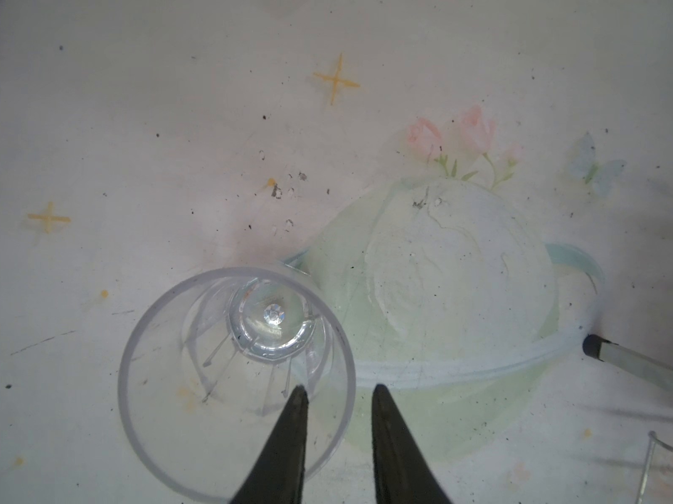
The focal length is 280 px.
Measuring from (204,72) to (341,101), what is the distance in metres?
0.09

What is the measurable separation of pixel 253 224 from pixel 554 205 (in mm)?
214

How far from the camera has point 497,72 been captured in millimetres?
190

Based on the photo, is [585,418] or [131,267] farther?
[585,418]

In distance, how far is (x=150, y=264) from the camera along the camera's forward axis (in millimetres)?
184

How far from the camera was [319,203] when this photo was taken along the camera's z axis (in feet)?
0.62

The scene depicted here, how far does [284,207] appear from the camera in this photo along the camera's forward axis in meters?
0.19

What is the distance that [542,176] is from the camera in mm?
199

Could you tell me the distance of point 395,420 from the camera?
0.253ft

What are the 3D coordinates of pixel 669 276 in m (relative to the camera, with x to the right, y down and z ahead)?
(0.256, 0.018, 0.215)

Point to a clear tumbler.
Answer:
(235, 379)

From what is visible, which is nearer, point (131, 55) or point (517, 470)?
point (131, 55)

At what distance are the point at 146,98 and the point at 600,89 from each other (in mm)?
309

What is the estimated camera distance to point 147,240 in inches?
7.19

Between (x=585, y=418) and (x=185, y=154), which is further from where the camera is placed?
(x=585, y=418)

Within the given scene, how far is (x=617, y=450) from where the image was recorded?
225 mm

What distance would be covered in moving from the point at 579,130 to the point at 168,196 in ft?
0.94

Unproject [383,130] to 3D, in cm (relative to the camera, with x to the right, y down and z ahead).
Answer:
(3.1, -7.7, 18.8)
